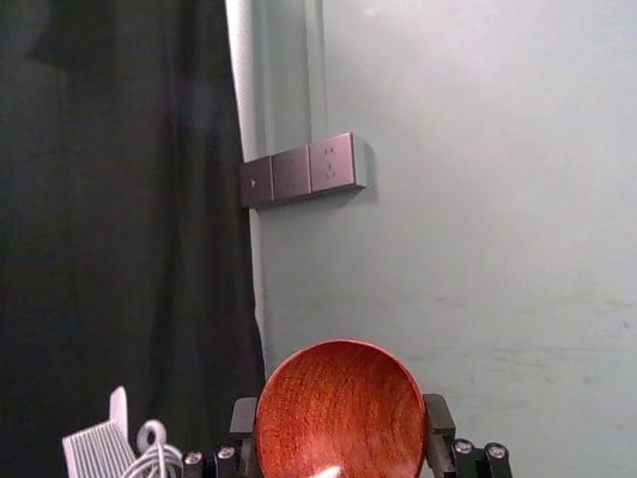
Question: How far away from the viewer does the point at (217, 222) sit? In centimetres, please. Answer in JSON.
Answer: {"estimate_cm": 91.7}

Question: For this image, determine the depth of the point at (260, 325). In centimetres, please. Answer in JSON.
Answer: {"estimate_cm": 93.3}

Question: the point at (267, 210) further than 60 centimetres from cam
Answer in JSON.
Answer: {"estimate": true}

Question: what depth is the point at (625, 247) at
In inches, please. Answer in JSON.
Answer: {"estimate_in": 23.2}

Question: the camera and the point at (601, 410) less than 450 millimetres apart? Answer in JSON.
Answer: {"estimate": false}

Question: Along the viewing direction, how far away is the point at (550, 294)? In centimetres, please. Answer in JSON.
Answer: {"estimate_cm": 63.9}

